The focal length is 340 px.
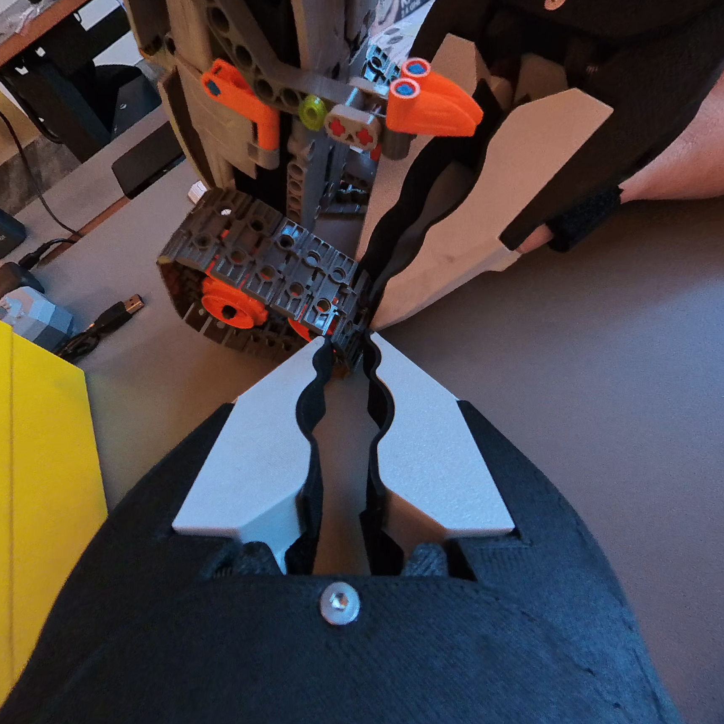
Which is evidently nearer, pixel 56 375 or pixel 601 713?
pixel 601 713

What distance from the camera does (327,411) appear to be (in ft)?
0.570

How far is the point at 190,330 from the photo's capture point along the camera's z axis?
23.2 cm

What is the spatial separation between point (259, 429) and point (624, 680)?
7.7cm

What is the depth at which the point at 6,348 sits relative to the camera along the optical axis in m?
0.189

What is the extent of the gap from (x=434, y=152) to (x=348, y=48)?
1.78 inches

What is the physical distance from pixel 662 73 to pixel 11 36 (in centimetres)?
161.0

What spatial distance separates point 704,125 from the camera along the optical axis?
124 millimetres

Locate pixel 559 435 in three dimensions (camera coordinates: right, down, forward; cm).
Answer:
(7.9, 3.0, 13.9)

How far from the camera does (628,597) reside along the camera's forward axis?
11.2 cm

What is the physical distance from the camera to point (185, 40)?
0.303ft

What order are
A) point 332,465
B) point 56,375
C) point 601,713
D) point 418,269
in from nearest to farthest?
point 601,713
point 418,269
point 332,465
point 56,375

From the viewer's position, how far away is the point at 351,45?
4.28 inches

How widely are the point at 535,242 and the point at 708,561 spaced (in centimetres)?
12.0

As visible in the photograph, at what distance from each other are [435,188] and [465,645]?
0.536 feet

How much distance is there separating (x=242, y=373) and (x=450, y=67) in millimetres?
171

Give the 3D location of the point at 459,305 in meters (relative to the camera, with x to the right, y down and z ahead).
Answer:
(0.050, -0.029, 0.180)

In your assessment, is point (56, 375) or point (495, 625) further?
point (56, 375)

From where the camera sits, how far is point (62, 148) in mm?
2715

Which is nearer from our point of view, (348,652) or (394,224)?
(348,652)

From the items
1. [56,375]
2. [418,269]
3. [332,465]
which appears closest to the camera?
[418,269]

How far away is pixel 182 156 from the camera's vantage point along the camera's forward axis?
0.363 meters

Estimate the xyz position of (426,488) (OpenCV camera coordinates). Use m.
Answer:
(0.013, 0.027, 0.071)
